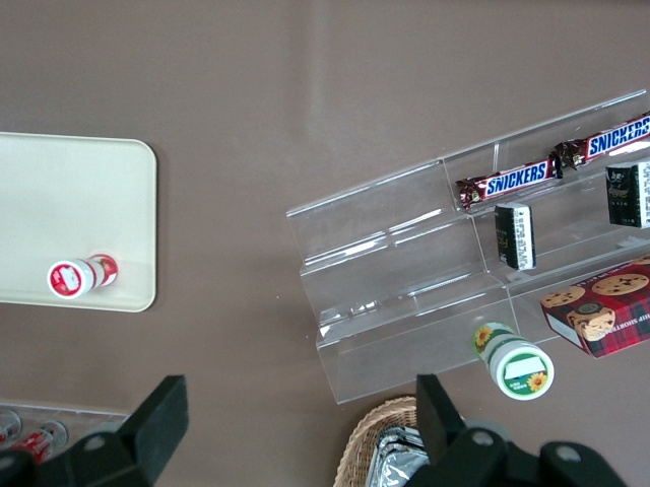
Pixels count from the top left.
* **shallower of the surface at (142, 362) and the surface at (467, 200):** surface at (467, 200)
* **the surface at (272, 221) depth value (centimetres):** 59
* **the surface at (219, 110) distance from lens (centimetres):** 58
* **distance the surface at (142, 362) to the surface at (449, 134) (centimetres):** 58
* **the surface at (272, 221) ↔ the surface at (581, 165) distance (centimetres):** 41
* **measured depth of the surface at (449, 134) (centimetres):** 57
* **depth at the surface at (581, 165) (centimetres):** 51
